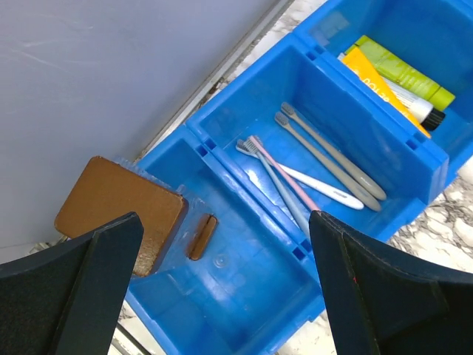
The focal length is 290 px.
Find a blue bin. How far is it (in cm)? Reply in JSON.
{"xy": [240, 299], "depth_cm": 36.0}
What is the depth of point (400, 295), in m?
0.068
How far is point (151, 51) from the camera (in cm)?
32.1
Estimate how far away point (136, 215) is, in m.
0.142
